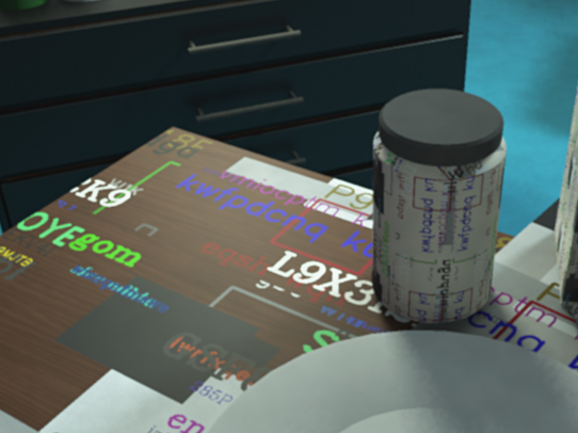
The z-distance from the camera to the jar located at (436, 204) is 20 inches.
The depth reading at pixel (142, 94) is 51 inches.
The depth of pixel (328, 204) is 27 inches.
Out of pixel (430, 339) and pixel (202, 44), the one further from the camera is pixel (202, 44).
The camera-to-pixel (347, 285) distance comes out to 24 inches.
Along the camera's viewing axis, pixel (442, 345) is 21 inches out.
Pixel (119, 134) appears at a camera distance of 52 inches.
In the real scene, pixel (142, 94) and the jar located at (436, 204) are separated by 34 inches, point to point.
